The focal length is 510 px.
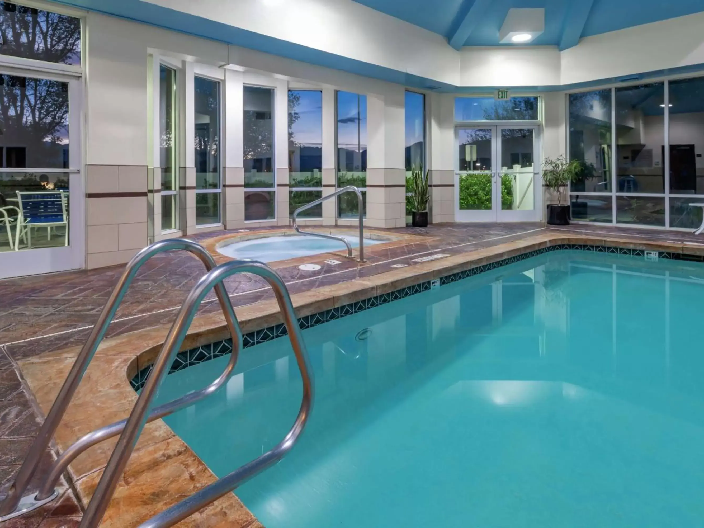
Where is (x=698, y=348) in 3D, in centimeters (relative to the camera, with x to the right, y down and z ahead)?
(265, 65, 389)

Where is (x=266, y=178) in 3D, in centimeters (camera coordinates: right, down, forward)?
(-179, -179, 1063)

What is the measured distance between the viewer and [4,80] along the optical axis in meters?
4.96

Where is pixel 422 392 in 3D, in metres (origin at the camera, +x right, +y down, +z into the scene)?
(0.44, 0.80, 3.18)

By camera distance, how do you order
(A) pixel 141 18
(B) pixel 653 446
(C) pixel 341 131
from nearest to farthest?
(B) pixel 653 446
(A) pixel 141 18
(C) pixel 341 131

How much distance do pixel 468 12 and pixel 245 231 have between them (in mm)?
5466

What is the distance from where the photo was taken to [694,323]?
452 centimetres

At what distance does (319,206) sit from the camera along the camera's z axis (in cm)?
1081

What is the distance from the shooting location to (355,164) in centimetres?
1093

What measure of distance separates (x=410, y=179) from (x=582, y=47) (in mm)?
4037

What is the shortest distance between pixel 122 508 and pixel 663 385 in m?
3.17

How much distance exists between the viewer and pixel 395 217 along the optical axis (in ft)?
32.5

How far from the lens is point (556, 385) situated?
326 cm

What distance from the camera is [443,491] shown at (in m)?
2.17

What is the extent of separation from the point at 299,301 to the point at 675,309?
370 cm

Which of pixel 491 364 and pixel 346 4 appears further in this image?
pixel 346 4

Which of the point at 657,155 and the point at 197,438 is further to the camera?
the point at 657,155

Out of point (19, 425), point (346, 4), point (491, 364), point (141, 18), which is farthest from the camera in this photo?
point (346, 4)

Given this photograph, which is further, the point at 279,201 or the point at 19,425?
the point at 279,201

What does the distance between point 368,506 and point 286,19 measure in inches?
243

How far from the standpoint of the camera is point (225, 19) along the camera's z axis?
19.3 feet

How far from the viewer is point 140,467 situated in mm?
1757

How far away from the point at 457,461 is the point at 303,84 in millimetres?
9613
